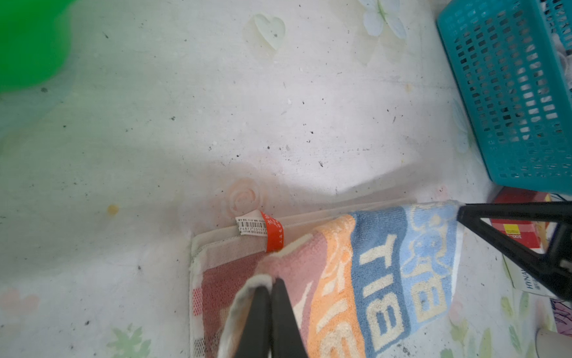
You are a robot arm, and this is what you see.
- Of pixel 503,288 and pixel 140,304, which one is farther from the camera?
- pixel 503,288
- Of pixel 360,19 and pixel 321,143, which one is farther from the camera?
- pixel 360,19
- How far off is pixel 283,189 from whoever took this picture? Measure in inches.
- 7.7 inches
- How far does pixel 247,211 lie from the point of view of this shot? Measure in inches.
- 7.0 inches
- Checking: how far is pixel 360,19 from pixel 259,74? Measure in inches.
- 6.8 inches
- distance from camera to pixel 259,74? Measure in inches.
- 7.7 inches
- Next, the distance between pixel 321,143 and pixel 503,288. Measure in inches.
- 15.1 inches
